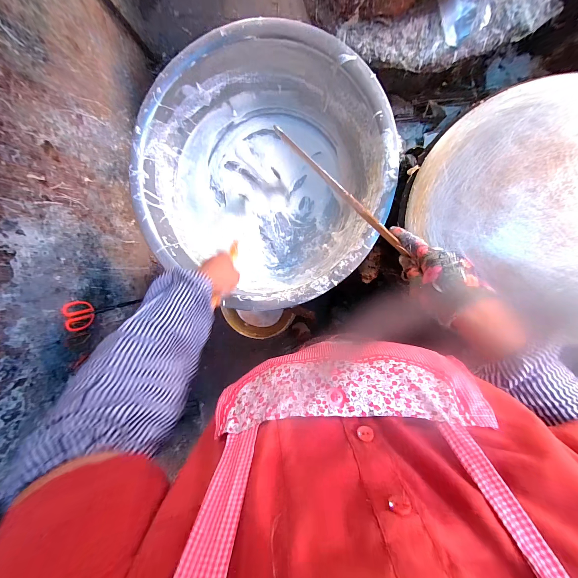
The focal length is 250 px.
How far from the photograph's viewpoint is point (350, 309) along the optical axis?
0.775 meters

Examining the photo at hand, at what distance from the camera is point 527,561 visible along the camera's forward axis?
129mm

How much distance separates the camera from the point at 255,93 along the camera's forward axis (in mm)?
562

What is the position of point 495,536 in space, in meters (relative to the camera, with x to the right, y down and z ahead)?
(0.113, 0.136, 0.139)

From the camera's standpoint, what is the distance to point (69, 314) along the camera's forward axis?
36.54 inches

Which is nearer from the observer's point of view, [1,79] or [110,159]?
[1,79]

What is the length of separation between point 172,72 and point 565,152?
650mm

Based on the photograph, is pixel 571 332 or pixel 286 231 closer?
pixel 571 332

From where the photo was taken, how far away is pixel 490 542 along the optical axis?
0.137 metres

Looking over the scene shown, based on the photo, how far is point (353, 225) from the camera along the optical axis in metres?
0.539

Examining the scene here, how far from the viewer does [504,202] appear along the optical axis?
1.200ft

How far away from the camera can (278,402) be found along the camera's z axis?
0.225 metres

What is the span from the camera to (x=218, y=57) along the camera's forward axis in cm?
48.4

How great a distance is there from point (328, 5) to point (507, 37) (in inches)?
12.60

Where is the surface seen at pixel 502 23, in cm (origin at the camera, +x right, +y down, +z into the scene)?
(36.7, -45.6, 43.4)

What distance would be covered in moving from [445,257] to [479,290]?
0.050 m

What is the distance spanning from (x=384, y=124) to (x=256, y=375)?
445 millimetres

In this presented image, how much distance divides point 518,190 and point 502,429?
13.34 inches

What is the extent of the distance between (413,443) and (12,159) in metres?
1.131

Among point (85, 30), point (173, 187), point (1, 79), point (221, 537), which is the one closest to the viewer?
point (221, 537)

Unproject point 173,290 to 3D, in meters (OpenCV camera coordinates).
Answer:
(-0.162, 0.001, 0.355)

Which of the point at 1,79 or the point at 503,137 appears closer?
the point at 503,137

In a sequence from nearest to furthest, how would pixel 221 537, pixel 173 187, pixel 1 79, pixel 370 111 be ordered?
pixel 221 537, pixel 370 111, pixel 173 187, pixel 1 79
